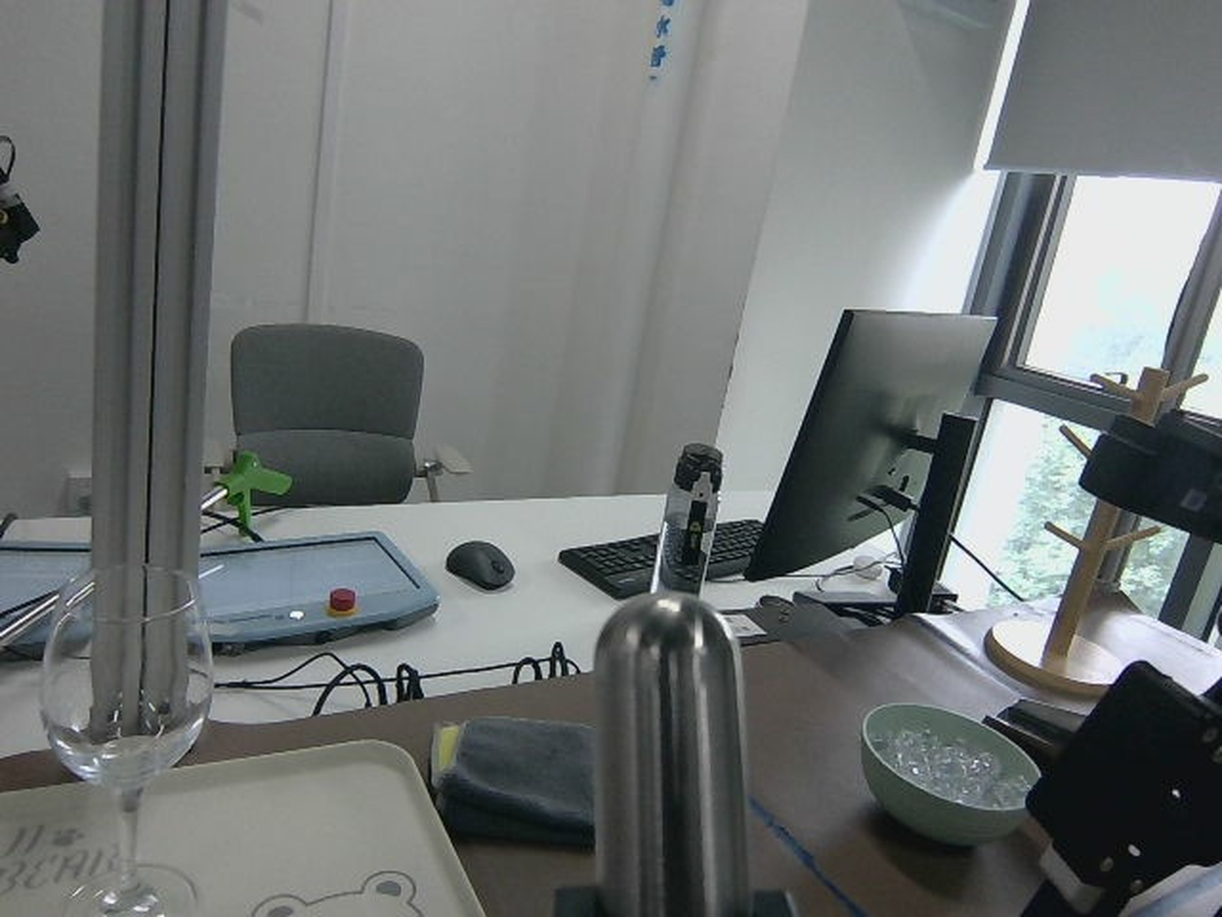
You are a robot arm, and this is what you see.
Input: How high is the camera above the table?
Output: Around 0.412 m.
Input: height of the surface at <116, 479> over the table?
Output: Around 0.204 m.
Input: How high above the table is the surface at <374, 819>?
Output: Around 0.000 m.
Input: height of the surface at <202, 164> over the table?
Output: Around 0.400 m.
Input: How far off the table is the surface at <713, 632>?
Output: Around 0.356 m.
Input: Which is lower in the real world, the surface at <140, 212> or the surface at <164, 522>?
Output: The surface at <164, 522>.
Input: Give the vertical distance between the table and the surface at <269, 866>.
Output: Around 0.000 m.
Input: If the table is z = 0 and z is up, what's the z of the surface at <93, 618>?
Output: Around 0.187 m.
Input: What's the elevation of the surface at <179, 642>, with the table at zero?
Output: Around 0.177 m.
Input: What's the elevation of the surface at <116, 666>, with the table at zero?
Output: Around 0.168 m.
